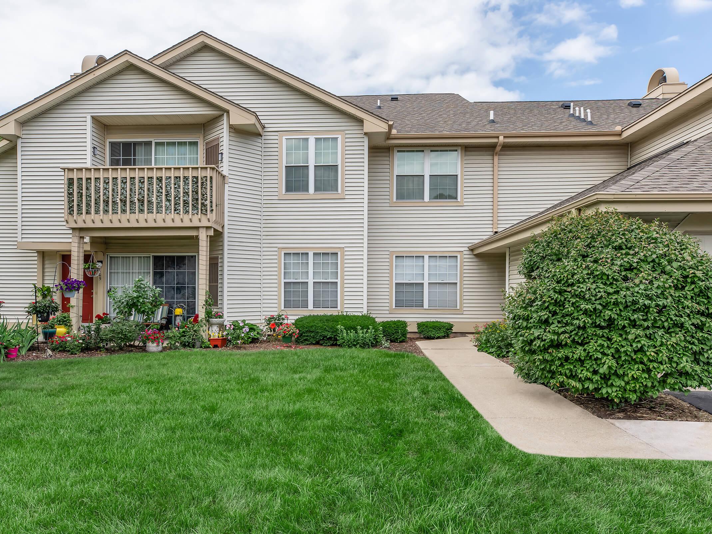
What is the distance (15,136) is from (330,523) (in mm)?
12771

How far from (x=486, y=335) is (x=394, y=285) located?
11.2ft

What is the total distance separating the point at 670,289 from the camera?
482 centimetres

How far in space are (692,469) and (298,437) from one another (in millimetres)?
3240

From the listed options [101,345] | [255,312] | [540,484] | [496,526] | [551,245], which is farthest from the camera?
[255,312]

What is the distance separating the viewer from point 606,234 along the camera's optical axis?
5329mm

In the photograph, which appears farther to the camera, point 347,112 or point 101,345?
point 347,112

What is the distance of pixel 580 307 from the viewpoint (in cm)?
502

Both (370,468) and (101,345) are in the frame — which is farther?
(101,345)

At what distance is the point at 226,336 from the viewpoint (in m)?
10.0

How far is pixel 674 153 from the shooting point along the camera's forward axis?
778 centimetres

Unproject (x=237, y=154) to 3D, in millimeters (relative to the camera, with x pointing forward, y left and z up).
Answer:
(10927, 3089, 2919)

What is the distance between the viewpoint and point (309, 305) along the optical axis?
11.5m

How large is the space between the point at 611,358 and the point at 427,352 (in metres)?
4.50

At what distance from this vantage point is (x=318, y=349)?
880cm

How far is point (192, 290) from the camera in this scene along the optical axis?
11.6 m

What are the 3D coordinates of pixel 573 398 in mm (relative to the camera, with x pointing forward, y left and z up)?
(5716, -2865, -1736)

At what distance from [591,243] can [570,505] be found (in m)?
3.50

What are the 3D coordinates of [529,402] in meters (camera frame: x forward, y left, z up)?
(5.48, -2.21, -1.72)

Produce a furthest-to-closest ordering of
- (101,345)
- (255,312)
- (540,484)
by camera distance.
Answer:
1. (255,312)
2. (101,345)
3. (540,484)

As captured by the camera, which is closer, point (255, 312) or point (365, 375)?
point (365, 375)

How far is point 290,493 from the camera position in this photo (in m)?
2.94

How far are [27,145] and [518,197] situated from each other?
13400 millimetres
